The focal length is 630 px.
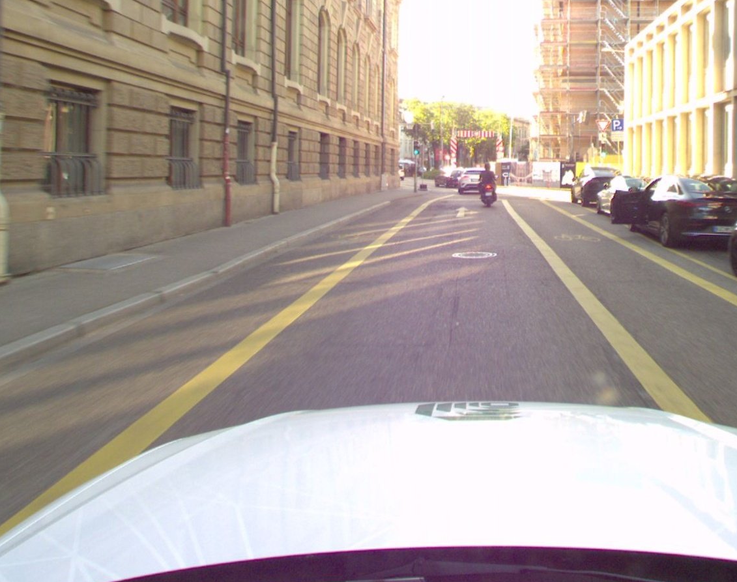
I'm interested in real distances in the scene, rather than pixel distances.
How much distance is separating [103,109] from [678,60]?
2307cm

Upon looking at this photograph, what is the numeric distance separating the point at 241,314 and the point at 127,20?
6397 millimetres

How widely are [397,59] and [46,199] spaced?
36.8 meters

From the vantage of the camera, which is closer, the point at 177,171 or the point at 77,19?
the point at 77,19

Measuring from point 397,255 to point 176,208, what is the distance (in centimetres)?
450

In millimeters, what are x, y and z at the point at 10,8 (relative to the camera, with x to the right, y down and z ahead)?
(-4392, -3457, 7994)

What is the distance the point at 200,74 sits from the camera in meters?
13.7

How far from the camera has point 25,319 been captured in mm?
6752

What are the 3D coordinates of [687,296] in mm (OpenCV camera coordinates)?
(3896, 91, 7404)

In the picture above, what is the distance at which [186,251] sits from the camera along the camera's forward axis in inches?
447

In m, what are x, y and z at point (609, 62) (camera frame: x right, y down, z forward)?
(21.30, -19.58, 50.97)

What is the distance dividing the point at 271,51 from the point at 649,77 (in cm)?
2127

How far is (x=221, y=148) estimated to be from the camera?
1480cm

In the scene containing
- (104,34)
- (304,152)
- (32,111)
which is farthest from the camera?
(304,152)

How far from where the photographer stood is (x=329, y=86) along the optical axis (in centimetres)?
2518

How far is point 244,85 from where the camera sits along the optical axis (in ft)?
53.8

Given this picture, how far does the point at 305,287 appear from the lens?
8598mm

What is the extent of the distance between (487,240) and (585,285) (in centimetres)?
505

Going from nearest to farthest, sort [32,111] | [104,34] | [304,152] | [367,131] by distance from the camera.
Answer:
[32,111] < [104,34] < [304,152] < [367,131]

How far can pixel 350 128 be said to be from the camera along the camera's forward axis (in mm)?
28903

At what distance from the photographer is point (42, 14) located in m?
8.79

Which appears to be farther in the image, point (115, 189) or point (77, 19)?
point (115, 189)

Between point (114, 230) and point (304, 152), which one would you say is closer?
point (114, 230)
